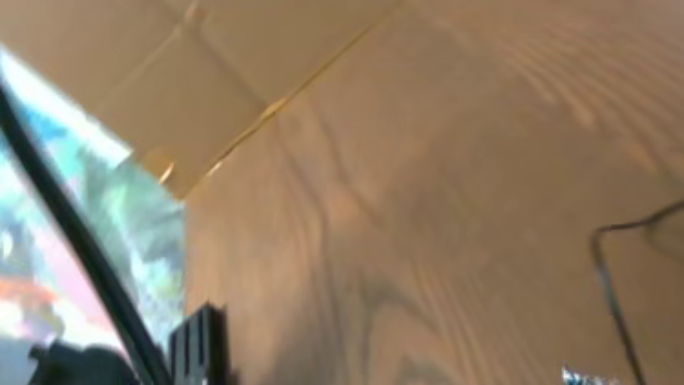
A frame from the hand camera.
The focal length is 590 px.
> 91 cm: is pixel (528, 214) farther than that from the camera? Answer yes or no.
no
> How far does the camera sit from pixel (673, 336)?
Roughly 29.9 cm from the viewpoint.
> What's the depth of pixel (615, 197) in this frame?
About 38.5 cm from the camera.
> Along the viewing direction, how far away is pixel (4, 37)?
82.8 cm.
